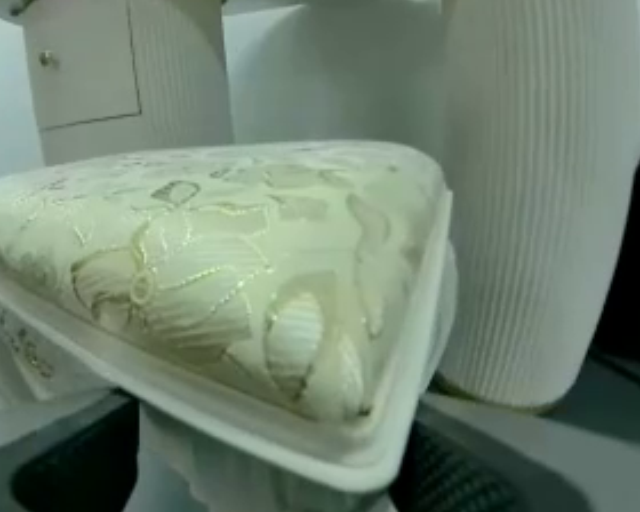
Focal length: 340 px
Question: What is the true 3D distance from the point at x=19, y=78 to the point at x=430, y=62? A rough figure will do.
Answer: 123 cm

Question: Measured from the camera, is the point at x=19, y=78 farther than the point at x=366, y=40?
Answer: yes

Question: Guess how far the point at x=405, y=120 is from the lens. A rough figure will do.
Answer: 71 cm

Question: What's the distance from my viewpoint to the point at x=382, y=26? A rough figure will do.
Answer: 65 cm

